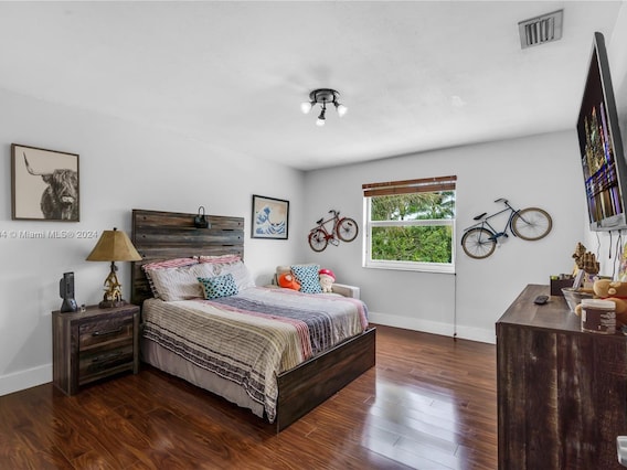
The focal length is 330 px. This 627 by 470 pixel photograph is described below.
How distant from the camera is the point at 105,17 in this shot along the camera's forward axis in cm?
176

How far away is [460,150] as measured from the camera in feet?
13.8

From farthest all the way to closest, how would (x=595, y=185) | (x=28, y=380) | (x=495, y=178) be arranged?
(x=495, y=178)
(x=28, y=380)
(x=595, y=185)

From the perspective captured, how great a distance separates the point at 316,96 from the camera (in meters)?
2.66

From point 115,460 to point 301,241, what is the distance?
162 inches

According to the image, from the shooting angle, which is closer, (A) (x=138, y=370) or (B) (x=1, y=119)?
(B) (x=1, y=119)

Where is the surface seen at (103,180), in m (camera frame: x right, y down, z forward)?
(-2.07, -0.54, 3.19)

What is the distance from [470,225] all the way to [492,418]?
2425 millimetres

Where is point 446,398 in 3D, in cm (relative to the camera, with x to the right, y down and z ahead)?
(106, 131, 264)

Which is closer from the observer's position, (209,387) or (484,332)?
(209,387)

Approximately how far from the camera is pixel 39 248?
279 centimetres

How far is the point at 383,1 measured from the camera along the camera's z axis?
1.66m

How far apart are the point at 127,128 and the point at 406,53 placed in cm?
282

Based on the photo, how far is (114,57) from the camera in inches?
85.2

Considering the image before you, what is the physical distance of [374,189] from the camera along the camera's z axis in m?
4.90

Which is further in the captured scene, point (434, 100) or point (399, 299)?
point (399, 299)

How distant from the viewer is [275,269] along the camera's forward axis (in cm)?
513

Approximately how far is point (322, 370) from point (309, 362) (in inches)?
7.8

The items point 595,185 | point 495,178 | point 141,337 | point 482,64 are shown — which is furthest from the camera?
point 495,178

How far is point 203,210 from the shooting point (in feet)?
13.4

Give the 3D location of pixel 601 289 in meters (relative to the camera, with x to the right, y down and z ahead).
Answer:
(1.08, 0.21, 1.25)

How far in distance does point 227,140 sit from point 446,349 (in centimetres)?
358

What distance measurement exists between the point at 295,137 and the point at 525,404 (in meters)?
3.29
